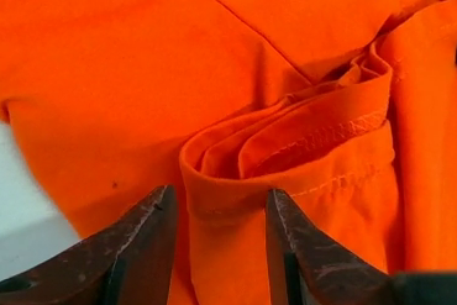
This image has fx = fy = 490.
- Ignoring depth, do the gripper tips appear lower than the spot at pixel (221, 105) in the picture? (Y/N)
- Y
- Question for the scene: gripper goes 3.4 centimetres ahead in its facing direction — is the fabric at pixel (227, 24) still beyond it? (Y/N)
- Y
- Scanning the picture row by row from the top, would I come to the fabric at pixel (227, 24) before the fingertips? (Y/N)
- Y
